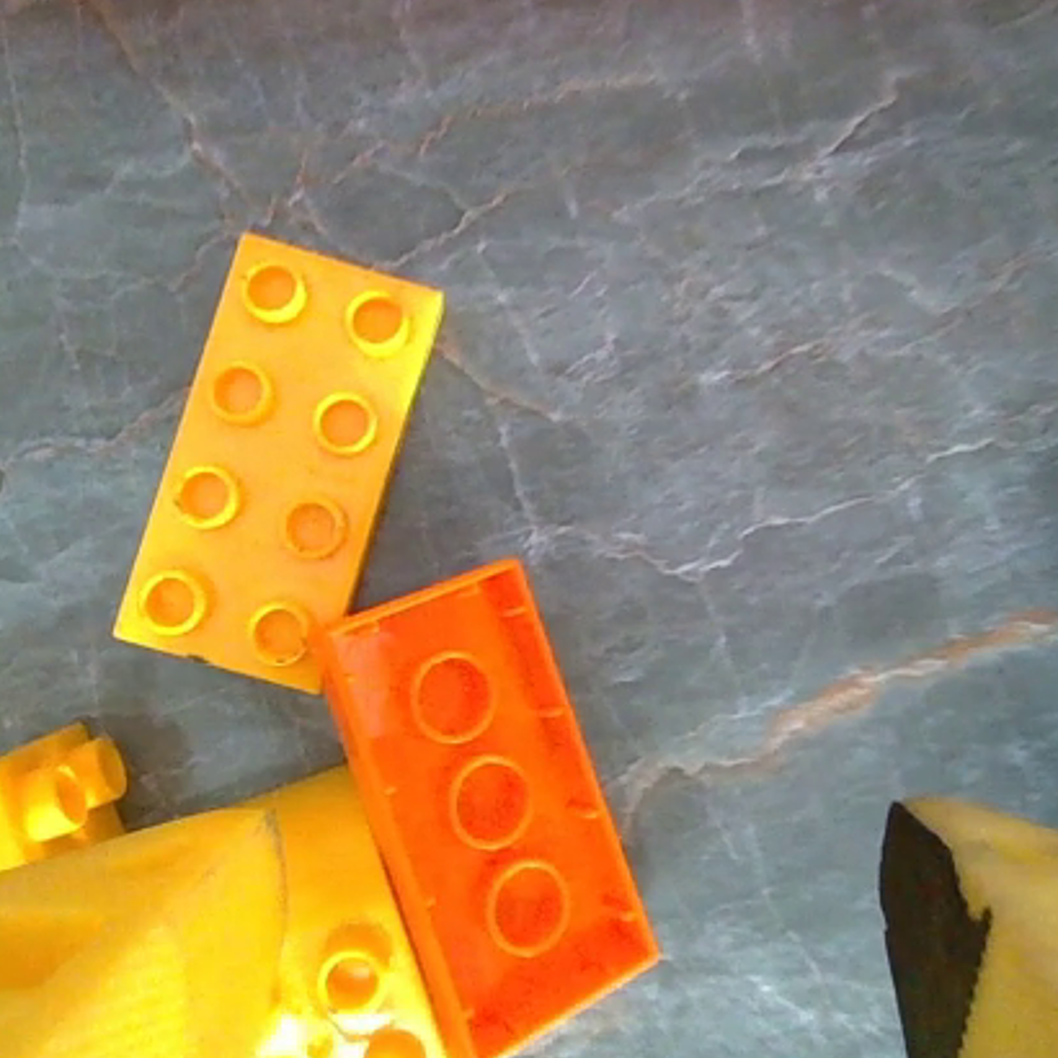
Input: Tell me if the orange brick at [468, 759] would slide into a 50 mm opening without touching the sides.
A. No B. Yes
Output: B.
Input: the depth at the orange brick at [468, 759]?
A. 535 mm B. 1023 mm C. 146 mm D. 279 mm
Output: C.
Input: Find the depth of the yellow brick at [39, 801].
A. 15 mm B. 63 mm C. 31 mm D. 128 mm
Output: D.
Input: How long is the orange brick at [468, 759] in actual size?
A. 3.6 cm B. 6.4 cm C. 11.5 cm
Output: B.
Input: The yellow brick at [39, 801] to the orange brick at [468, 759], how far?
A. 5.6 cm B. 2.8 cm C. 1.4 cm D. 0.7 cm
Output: A.
